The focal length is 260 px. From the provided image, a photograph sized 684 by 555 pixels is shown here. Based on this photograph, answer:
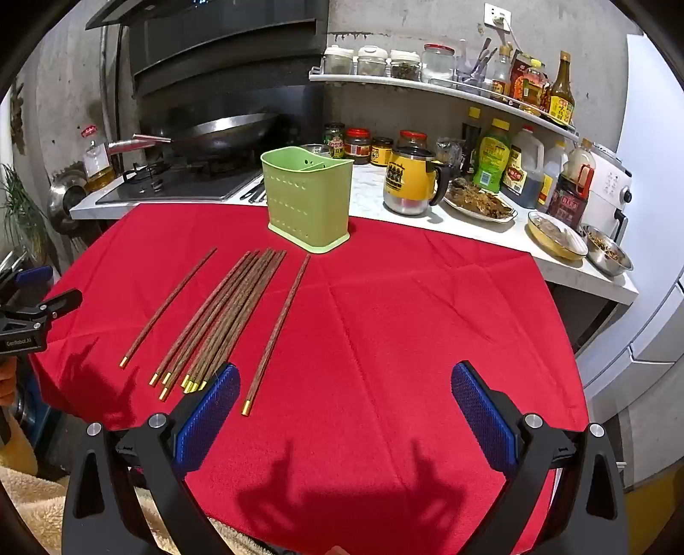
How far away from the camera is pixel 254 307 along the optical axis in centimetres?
31.3

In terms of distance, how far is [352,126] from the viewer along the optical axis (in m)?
0.73

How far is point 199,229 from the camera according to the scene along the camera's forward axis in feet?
1.47

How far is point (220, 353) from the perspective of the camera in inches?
10.24

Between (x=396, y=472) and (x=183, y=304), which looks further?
(x=183, y=304)

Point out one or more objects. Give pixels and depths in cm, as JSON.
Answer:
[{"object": "yellow mug", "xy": [408, 181], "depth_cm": 45.3}, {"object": "green perforated utensil holder", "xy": [308, 198], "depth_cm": 34.3}]

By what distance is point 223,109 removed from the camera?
0.72m

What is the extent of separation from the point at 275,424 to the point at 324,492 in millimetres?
78

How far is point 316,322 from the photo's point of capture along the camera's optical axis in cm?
30.5

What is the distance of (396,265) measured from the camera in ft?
1.27

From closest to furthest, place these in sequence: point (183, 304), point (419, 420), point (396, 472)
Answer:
point (396, 472), point (419, 420), point (183, 304)

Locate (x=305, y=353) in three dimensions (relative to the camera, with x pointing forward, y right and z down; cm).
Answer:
(27.4, -4.3, 6.6)

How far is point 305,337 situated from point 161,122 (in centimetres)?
120.1

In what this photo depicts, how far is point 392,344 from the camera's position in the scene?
287mm

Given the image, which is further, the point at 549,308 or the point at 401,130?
the point at 401,130

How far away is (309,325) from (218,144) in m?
0.56

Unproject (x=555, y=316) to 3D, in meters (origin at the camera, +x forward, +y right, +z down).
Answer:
(0.317, 0.331, 0.040)

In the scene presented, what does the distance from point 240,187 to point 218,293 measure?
15.26 inches
